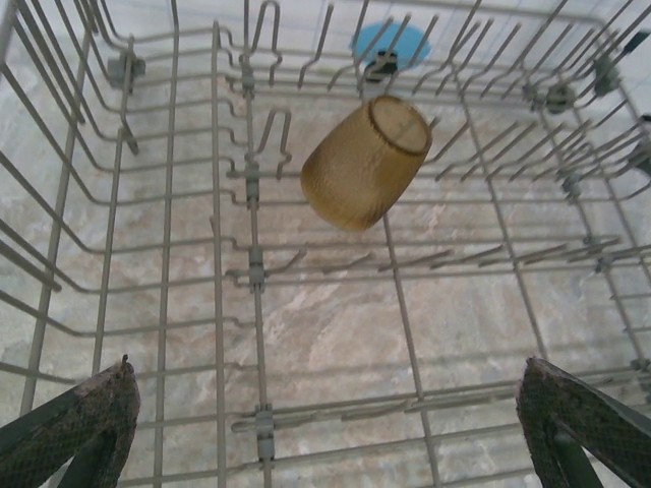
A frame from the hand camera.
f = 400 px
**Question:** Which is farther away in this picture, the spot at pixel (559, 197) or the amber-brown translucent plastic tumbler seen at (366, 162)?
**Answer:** spot at pixel (559, 197)

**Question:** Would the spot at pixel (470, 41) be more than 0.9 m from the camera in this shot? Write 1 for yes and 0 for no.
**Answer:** 0

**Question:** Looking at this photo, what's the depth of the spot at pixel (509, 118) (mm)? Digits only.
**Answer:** 461

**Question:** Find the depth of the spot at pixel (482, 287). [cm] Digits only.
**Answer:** 36.2

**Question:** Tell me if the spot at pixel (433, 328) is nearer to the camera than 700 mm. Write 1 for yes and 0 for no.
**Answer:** 1

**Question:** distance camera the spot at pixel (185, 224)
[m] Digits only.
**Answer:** 0.336

